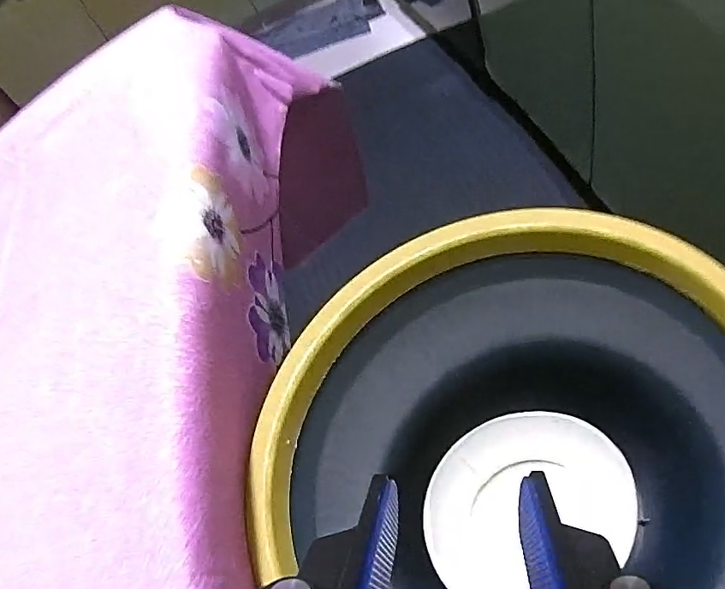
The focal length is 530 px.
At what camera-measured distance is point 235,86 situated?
0.307 metres

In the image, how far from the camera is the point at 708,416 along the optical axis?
18.2cm

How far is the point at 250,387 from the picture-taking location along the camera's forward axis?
0.224 metres

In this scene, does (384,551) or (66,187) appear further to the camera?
(66,187)

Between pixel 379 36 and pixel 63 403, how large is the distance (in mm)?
1531

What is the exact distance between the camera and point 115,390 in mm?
198

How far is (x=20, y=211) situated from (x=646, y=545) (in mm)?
412

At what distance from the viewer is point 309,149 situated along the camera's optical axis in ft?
1.531

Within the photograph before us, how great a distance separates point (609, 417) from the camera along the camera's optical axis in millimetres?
215

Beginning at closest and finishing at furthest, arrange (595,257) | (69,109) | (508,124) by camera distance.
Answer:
(595,257) → (69,109) → (508,124)

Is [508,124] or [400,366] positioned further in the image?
[508,124]

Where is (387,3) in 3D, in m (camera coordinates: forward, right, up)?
(1.577, 0.044, 0.976)

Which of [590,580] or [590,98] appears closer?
[590,580]

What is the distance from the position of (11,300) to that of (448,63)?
4.161 ft

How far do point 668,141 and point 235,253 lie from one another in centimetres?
56.7

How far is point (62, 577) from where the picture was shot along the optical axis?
170mm

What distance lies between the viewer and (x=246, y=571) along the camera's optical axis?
17.3 cm

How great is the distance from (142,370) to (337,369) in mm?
87

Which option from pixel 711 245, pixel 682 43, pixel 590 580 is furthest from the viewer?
pixel 711 245

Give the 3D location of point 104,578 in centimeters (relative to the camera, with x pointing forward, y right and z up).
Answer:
(16.2, -10.3, -10.1)

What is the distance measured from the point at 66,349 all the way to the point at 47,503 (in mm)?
71

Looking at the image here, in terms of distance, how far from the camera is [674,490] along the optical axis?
0.188 metres

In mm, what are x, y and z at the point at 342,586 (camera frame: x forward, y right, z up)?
(78, -5, -48)
